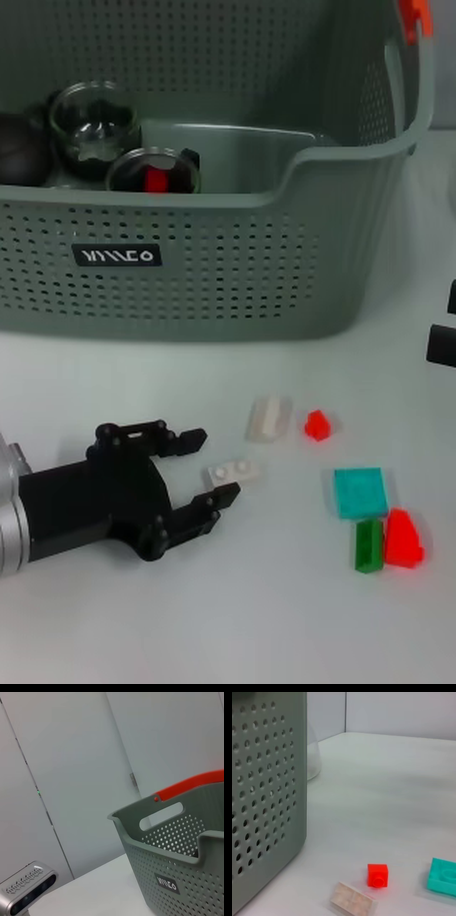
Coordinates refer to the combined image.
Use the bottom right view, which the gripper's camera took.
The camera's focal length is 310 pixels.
<question>Length of the straight line joining the red block @ [377, 875] and the pale block @ [353, 898]?</question>
<answer>34 mm</answer>
<question>Find the distance between the red block @ [377, 875] and the camera.</question>
<answer>248 mm</answer>
<question>Does the red block @ [377, 875] fit in 37 mm of space side to side? Return a boolean.</question>
<answer>True</answer>
